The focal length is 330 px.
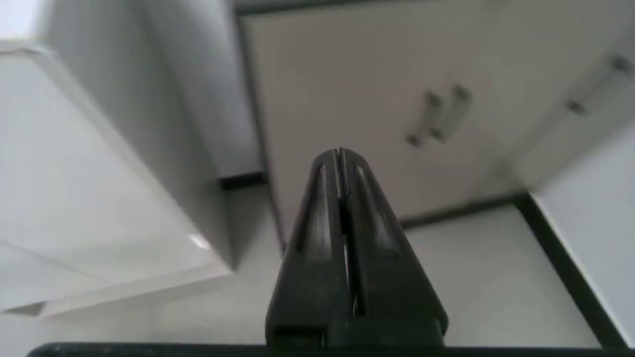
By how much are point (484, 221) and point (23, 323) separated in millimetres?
1522

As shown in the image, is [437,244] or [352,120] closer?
[352,120]

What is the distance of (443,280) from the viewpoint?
107.9 cm

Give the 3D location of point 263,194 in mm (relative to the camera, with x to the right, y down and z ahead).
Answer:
(-186, 65, 1175)

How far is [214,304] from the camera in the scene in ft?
3.271

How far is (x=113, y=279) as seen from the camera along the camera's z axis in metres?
0.862

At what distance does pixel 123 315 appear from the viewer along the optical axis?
96.6 centimetres

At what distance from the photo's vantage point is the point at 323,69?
1.442 ft

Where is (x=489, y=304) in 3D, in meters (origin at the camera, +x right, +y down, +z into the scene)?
(0.580, 0.425, 1.058)

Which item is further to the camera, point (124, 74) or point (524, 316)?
point (524, 316)

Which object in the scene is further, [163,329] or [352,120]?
[163,329]

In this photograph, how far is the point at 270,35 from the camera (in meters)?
0.380

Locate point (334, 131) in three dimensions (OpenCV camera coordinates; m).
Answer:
(0.036, -0.081, 0.571)

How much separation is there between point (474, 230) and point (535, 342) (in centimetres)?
37.9

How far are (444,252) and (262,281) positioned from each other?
631 millimetres

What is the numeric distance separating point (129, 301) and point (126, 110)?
29.38 inches

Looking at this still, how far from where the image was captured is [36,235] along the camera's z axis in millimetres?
605

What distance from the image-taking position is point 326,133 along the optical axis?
568mm

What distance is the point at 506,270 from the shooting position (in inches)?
43.71

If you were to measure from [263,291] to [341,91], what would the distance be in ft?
2.464

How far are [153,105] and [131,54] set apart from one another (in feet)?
0.317
